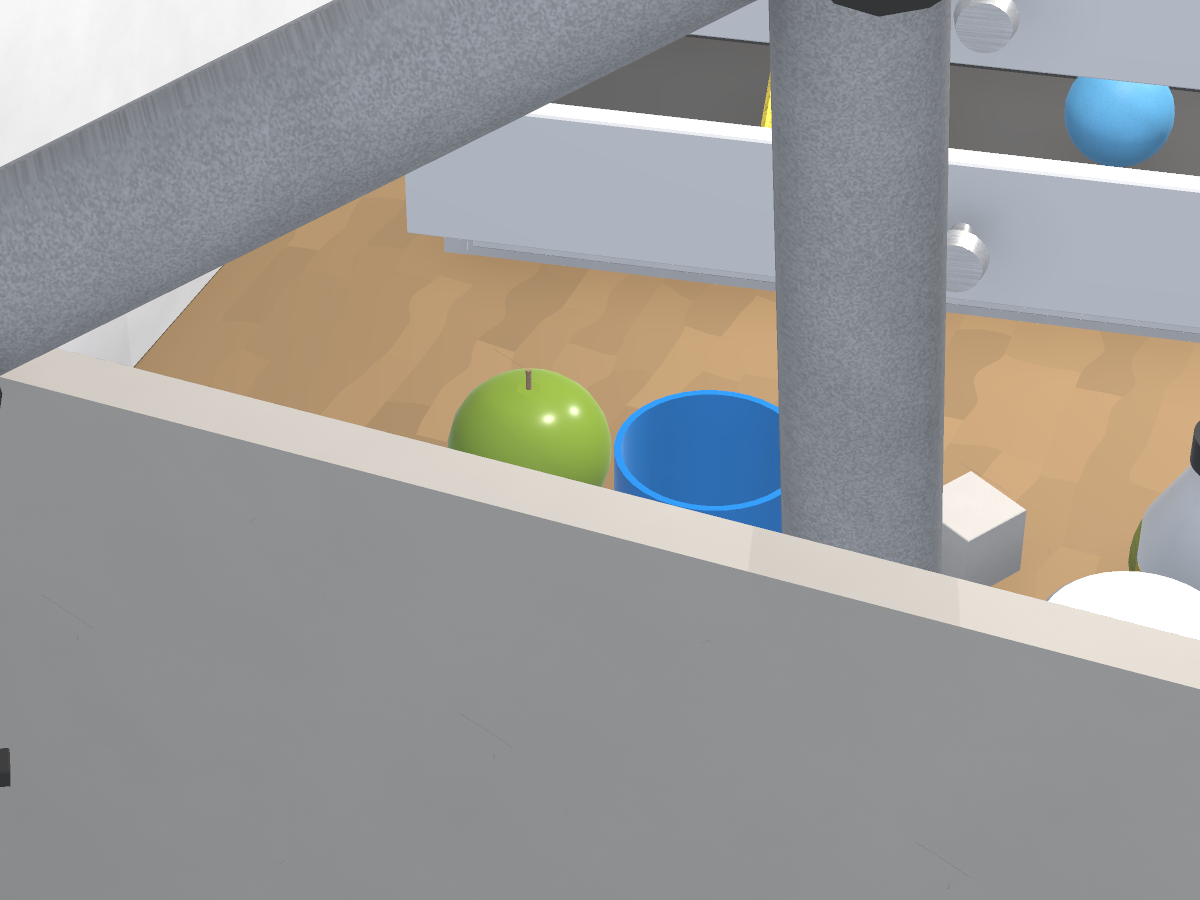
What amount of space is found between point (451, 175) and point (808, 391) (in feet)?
1.425

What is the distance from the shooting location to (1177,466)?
1.442 m

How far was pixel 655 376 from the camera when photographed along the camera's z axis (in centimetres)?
149.5

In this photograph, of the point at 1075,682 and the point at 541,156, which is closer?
the point at 1075,682

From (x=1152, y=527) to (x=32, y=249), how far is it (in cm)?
51.6

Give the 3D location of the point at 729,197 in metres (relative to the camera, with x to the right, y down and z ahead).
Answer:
(0.056, -0.109, 1.367)

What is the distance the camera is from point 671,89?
4.948ft

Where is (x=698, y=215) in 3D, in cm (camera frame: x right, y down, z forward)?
(4.3, -10.2, 137.6)

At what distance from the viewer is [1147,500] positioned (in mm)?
1422

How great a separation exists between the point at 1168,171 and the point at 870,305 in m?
0.532

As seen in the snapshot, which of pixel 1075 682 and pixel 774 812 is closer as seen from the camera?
pixel 1075 682

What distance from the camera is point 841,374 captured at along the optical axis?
0.978 m

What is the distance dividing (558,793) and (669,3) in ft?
0.863

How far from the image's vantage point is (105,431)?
3.209ft

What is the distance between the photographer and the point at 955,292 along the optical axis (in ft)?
4.505

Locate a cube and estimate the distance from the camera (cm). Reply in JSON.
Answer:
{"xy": [980, 531], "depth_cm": 135.0}

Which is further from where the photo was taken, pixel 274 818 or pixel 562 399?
pixel 562 399

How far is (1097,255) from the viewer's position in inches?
53.01
